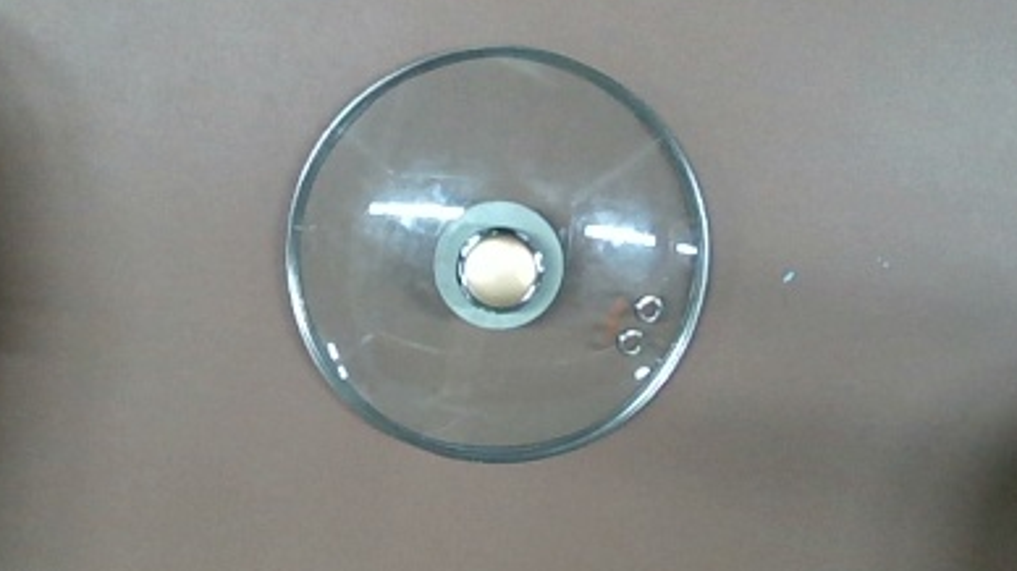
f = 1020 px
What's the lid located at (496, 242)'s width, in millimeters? 242 mm
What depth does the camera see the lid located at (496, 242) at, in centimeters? 52.6 cm
